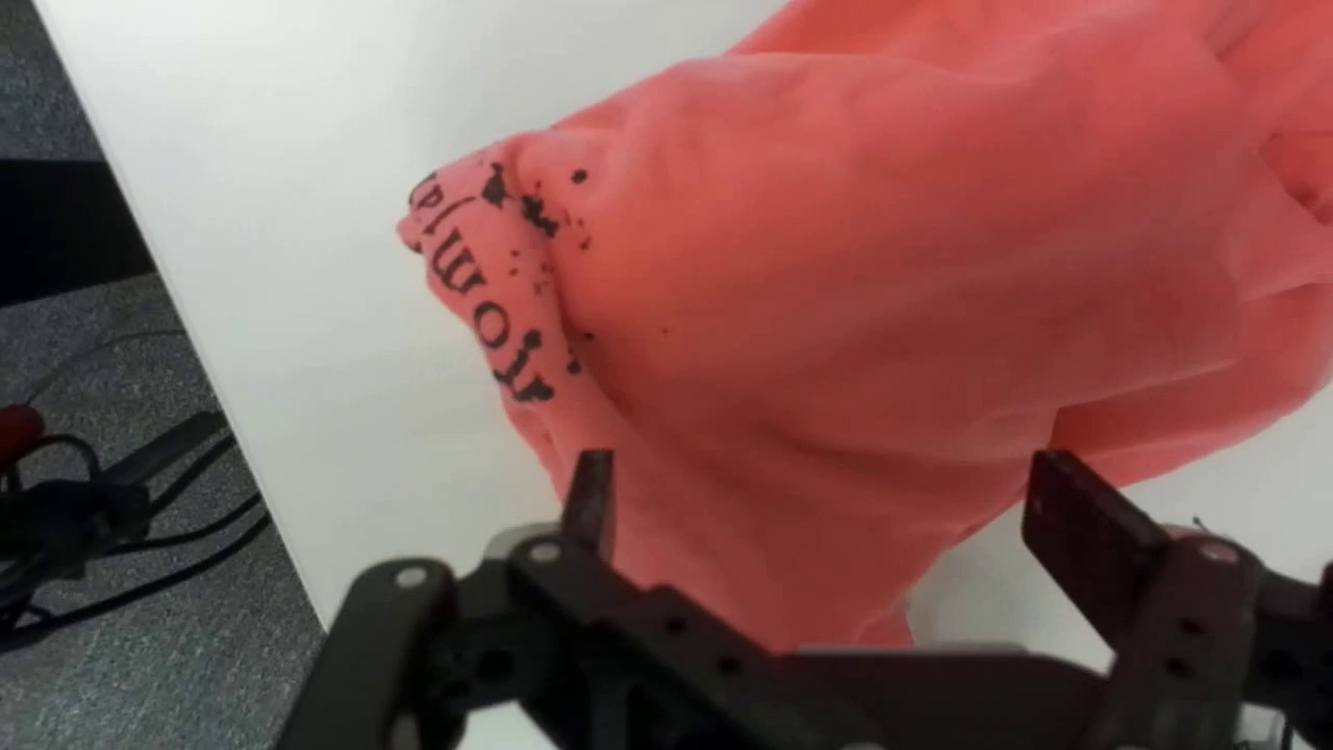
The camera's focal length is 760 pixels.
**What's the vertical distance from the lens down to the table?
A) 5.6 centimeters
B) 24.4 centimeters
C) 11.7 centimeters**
B) 24.4 centimeters

